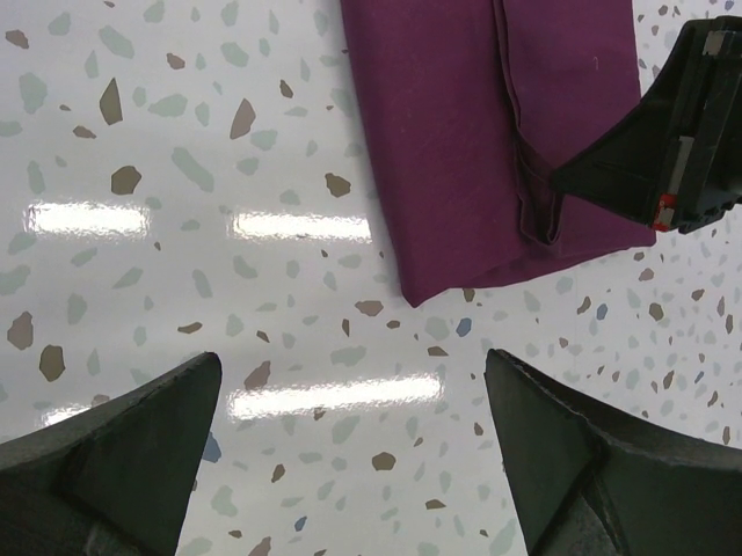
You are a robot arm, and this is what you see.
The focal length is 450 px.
How far must the jaws travel forward to reach the level of the cloth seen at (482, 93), in cm? Use a full sentence.
Along where the gripper points, the separation between its tips and the cloth is 22.2 cm.
is the cloth left of the jaws
no
